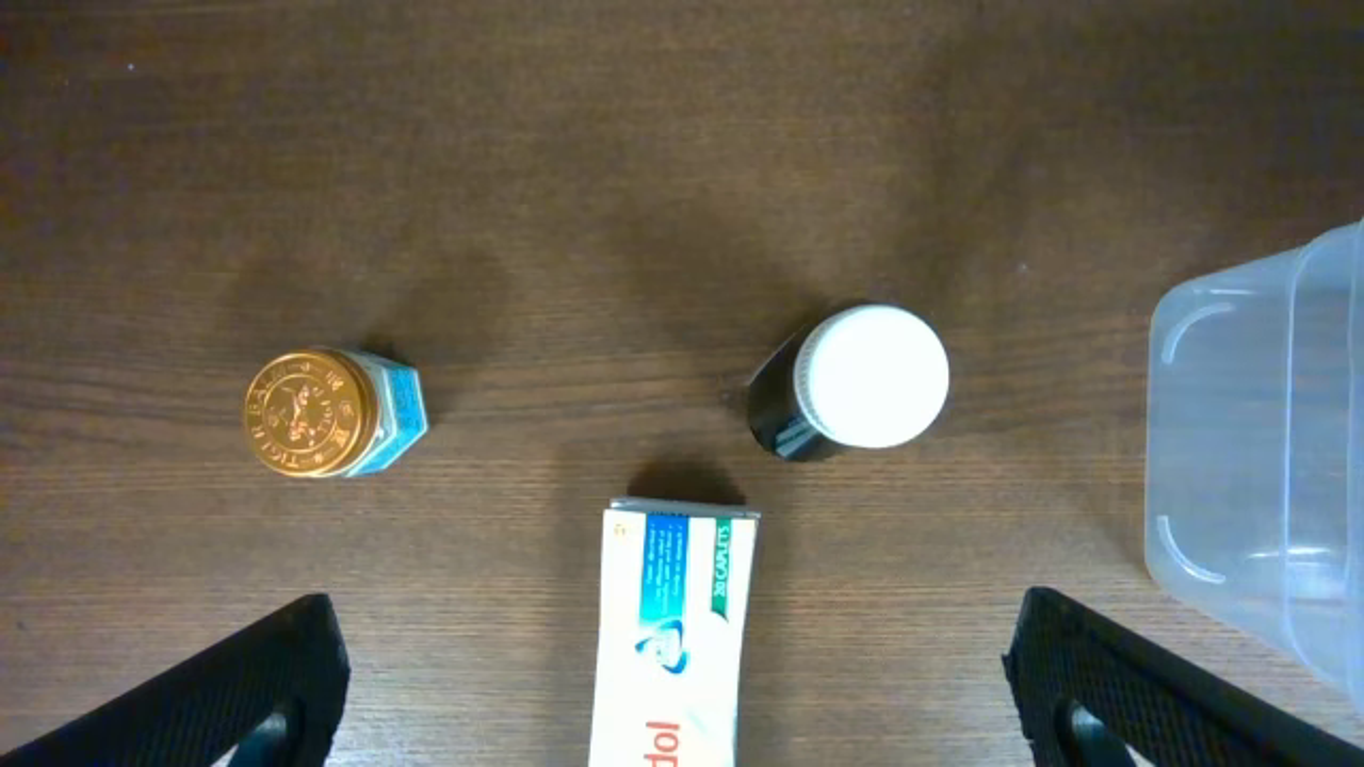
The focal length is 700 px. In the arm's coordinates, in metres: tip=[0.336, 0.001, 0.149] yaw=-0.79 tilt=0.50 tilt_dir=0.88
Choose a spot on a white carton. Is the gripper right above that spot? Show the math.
White carton: pixel (674, 544)
Where the gripper would land: (704, 504)
Offset right in the picture ≈ -0.010 m
Offset up in the picture ≈ -0.011 m
Picture right, in the arm's axes = (cos(yaw), sin(yaw)) = (cos(-0.79), sin(-0.79)) = (0.704, -0.710)
Picture up, in the arm's axes = (-sin(yaw), cos(yaw)) = (0.710, 0.704)
Move = offset right × picture right + offset up × picture up = -0.010 × (0.704, -0.710) + (-0.011) × (0.710, 0.704) = (-0.015, -0.001) m
Goal = tip + move = (0.336, 0.001) + (-0.015, -0.001) = (0.321, 0.000) m
Distance to move = √((-0.015)² + (-0.001)²) = 0.015 m
Lined up (within 0.02 m)? 0.015 < 0.02, so yes
